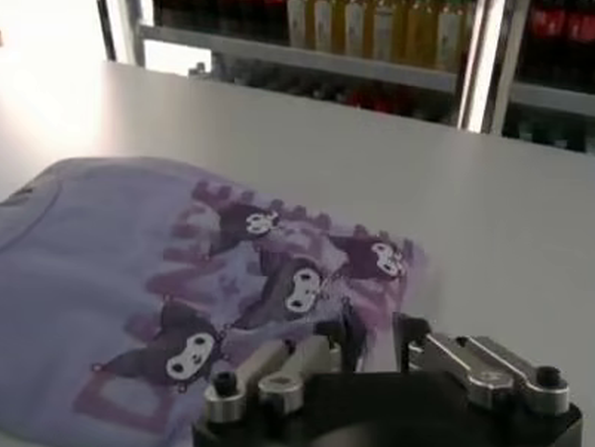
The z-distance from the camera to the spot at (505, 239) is 351 millimetres.
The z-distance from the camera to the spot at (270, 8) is 1172 millimetres.
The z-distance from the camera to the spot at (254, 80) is 1422 millimetres.
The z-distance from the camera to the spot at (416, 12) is 1009 millimetres.
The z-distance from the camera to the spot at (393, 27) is 1039 millimetres.
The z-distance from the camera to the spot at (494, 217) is 378 millimetres.
